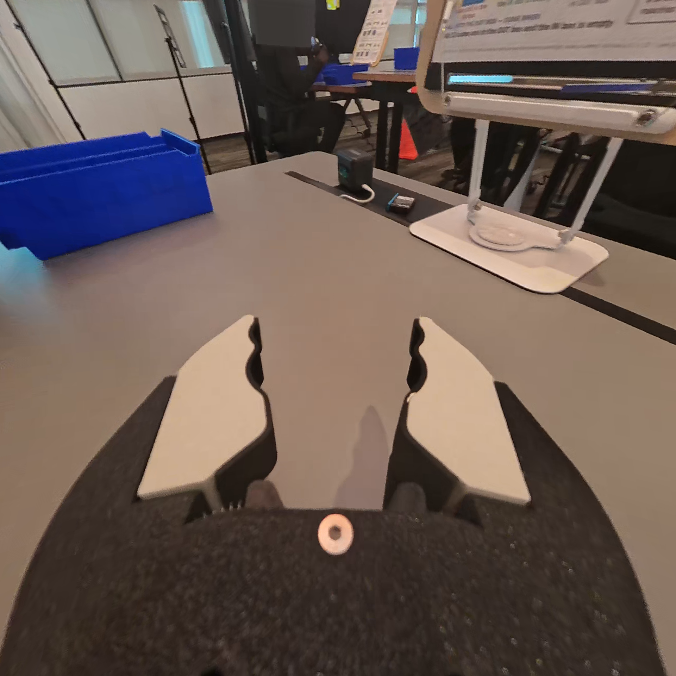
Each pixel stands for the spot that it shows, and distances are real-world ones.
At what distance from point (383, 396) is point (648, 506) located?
0.569 feet

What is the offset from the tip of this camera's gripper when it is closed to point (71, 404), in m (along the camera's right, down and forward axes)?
(-0.227, 0.066, 0.098)

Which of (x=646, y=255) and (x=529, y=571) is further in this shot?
(x=646, y=255)

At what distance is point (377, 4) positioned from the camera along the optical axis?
228.9 centimetres

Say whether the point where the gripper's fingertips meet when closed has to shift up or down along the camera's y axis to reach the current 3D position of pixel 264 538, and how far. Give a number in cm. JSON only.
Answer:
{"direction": "down", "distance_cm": 4.4}

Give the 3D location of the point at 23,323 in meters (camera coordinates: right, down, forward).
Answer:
(-0.354, -0.017, 0.319)

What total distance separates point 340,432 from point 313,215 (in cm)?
40.4

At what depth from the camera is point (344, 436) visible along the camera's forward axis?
21.3cm

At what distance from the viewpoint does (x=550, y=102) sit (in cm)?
26.6

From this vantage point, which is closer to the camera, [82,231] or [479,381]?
[479,381]

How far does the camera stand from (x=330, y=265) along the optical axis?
0.380 m

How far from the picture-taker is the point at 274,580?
0.143 feet

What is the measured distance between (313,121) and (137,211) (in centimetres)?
233.9

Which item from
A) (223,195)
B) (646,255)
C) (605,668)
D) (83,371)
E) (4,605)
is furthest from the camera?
(223,195)

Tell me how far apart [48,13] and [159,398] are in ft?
17.887

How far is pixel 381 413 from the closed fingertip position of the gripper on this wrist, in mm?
113

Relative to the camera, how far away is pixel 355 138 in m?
4.139

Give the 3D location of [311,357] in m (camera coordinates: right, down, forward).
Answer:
(-0.025, 0.018, 0.268)

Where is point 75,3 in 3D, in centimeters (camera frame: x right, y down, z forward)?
(-285.4, -363.4, 308.0)

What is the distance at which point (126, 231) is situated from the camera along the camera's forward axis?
460 millimetres

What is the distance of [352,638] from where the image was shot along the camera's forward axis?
0.039m

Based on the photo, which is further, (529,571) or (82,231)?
(82,231)

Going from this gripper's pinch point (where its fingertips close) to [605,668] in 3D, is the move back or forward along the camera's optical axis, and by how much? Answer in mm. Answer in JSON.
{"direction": "back", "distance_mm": 106}

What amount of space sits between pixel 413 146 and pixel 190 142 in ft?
12.132

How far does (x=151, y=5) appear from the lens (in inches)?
134.23

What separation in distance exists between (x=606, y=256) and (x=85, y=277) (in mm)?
686

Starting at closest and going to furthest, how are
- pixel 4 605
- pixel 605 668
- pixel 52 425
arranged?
1. pixel 605 668
2. pixel 4 605
3. pixel 52 425
